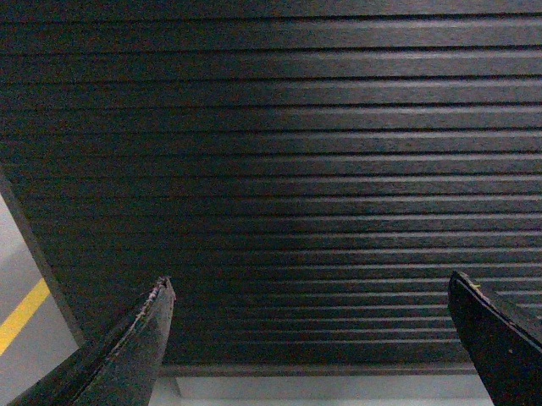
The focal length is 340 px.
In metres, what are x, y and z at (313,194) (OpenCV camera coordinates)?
(0.036, -0.015, 0.349)

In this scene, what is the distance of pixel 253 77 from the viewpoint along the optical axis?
11.40 inches

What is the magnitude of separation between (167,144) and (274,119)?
4.14 inches

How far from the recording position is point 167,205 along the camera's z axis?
14.04 inches

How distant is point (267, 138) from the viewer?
1.045ft

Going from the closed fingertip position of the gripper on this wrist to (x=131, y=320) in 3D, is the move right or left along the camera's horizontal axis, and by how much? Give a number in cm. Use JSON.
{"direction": "left", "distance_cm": 4.3}

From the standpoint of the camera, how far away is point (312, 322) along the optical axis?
43.7 centimetres

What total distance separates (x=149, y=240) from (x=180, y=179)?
0.08 m

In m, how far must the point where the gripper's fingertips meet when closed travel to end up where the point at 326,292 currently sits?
0.33

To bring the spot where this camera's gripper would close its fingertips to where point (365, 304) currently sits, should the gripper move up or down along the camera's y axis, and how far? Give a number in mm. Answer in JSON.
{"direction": "down", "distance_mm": 97}

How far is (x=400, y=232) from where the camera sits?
36.9cm

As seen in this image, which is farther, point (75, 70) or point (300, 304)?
point (300, 304)

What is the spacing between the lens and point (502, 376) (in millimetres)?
73

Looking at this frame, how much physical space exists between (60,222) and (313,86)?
298 millimetres

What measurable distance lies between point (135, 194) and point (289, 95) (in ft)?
0.61

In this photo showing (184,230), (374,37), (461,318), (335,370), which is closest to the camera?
(461,318)

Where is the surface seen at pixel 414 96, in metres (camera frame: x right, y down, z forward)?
(0.120, -0.101, 0.300)

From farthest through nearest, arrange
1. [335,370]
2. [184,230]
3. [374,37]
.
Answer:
[335,370] → [184,230] → [374,37]

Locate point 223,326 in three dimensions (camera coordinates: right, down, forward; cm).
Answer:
(-7.2, 15.2, 43.9)

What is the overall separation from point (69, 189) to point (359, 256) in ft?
1.04

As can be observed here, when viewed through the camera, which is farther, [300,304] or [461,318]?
[300,304]

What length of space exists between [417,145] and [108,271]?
1.186 feet

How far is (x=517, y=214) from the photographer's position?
36.1cm

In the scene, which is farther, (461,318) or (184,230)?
(184,230)

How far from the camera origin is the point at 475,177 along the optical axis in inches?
13.31

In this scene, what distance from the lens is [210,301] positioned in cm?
41.9

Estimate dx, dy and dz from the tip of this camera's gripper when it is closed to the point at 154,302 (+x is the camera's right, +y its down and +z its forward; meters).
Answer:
(-0.040, 0.001, -0.014)
